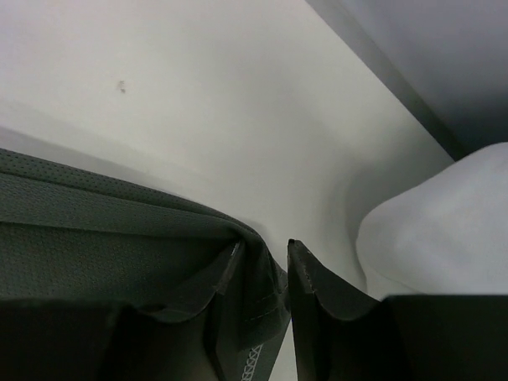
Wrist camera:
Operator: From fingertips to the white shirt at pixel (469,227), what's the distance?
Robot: 91mm
